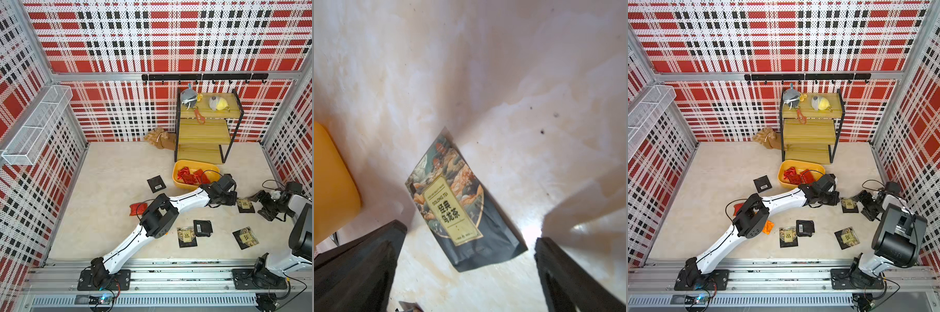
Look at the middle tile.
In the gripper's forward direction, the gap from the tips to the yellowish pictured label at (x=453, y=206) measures 0.042 metres.
